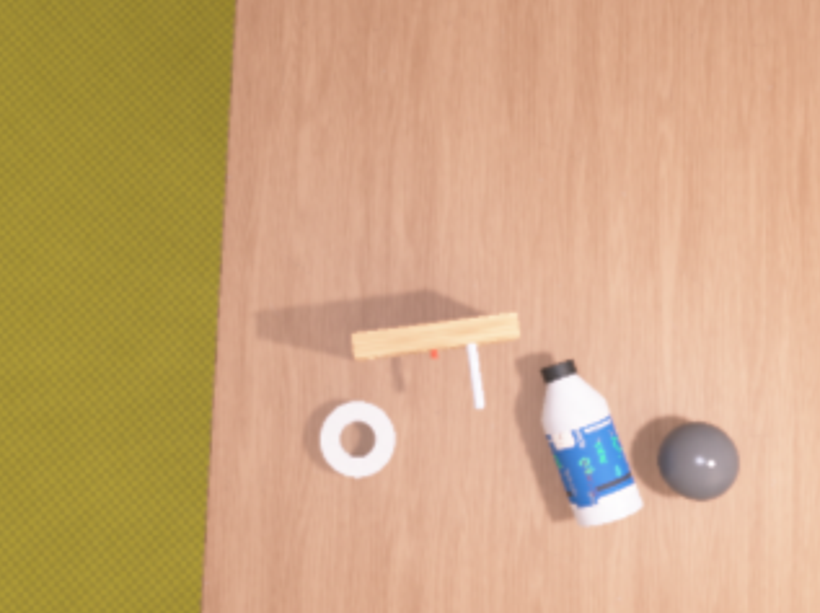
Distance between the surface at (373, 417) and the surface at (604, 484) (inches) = 7.8
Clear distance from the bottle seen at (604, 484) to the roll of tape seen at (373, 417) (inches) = 4.9
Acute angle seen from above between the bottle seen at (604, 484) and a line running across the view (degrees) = 71
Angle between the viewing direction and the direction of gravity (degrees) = 5
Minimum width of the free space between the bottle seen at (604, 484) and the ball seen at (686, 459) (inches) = 0.9
